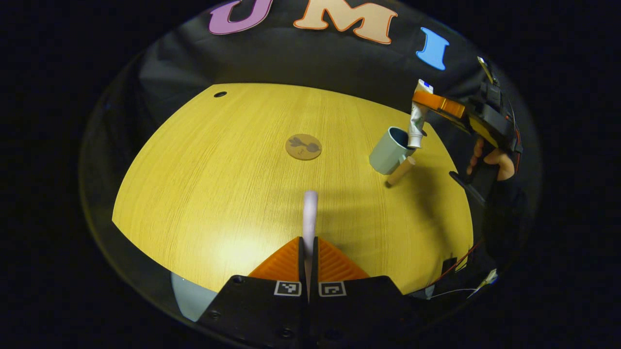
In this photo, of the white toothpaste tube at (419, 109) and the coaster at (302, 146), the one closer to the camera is the white toothpaste tube.
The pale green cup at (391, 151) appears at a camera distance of 29.4cm.
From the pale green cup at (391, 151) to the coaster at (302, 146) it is 20.1cm.
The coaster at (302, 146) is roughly 8.5cm across.
